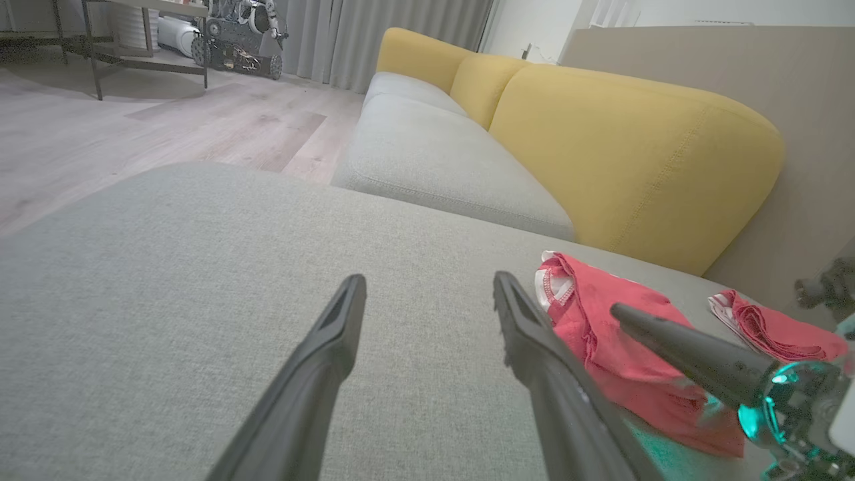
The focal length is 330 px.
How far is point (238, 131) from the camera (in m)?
1.548
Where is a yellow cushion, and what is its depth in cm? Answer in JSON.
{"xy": [485, 72], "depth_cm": 183.2}
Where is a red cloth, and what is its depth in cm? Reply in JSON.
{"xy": [639, 381], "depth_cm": 22.8}
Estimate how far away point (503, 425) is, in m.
0.219
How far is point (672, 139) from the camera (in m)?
0.627
